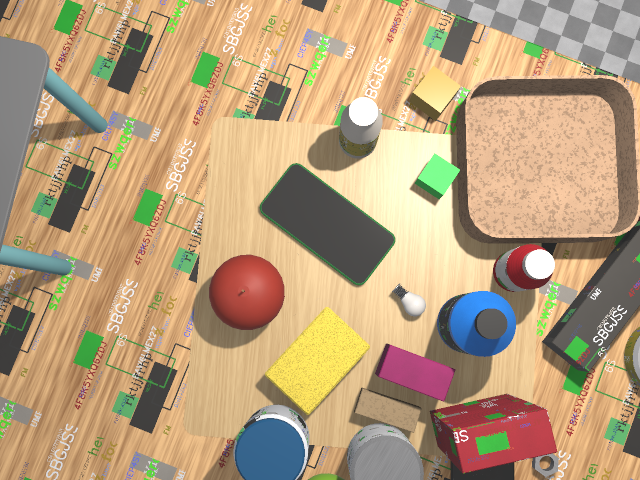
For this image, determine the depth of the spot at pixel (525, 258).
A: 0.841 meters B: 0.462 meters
A
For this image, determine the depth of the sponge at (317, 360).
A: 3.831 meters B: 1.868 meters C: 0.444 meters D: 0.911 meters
D
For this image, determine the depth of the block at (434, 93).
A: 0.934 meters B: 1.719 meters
A
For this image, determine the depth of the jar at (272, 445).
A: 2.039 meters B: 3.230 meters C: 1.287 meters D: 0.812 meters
D
